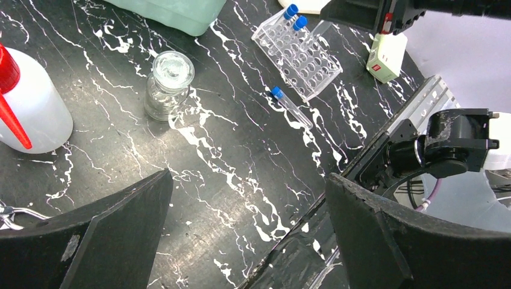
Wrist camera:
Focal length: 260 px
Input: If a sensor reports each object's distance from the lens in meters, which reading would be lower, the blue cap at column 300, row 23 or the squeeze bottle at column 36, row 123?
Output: The squeeze bottle.
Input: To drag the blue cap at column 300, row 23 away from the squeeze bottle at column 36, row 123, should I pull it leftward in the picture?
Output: No.
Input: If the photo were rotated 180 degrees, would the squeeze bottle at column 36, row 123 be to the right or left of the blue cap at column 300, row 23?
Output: Right.
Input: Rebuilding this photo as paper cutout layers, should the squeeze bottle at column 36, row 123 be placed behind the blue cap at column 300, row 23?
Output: No.
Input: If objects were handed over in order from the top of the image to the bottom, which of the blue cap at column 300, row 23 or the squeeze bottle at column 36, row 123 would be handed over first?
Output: The blue cap.
